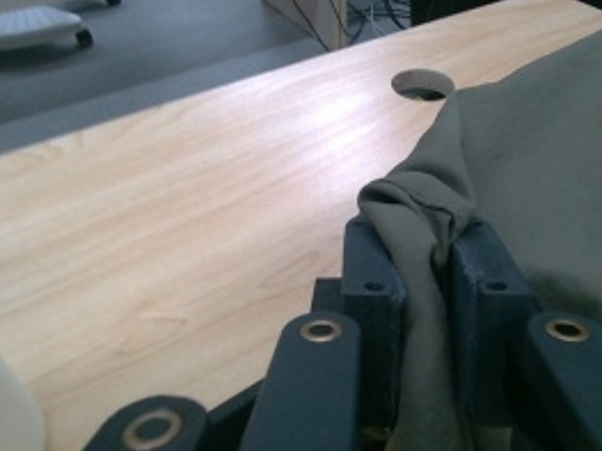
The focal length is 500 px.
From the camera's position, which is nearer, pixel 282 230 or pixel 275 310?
pixel 275 310

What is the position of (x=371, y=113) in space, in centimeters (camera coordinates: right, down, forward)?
(5.2, -8.1, 35.5)

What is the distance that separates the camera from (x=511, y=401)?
0.07 metres

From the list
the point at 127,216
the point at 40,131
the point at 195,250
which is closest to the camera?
the point at 195,250

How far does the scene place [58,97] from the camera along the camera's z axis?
61.06 inches

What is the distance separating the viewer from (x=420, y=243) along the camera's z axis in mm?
92

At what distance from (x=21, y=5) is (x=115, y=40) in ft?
1.87

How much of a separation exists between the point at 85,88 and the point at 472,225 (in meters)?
1.68

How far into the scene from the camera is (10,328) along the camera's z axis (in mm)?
247

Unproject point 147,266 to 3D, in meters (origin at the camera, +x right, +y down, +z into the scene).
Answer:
(-0.078, 0.021, 0.267)

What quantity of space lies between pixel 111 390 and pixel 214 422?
17.5cm

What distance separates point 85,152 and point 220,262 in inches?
5.52

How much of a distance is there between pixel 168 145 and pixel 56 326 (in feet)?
0.46

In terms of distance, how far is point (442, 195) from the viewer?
105 mm

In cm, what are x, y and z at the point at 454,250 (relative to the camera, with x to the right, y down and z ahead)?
(2.9, 0.5, 9.0)

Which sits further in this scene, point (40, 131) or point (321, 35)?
point (321, 35)

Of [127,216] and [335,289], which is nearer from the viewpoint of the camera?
[335,289]

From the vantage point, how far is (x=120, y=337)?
0.24 m

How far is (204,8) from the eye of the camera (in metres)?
1.96

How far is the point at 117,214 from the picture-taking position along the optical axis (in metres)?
0.30

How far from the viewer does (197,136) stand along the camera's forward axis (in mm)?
347

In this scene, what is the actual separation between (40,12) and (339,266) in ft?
6.03

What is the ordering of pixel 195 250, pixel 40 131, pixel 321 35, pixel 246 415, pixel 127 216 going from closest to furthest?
pixel 246 415, pixel 195 250, pixel 127 216, pixel 40 131, pixel 321 35
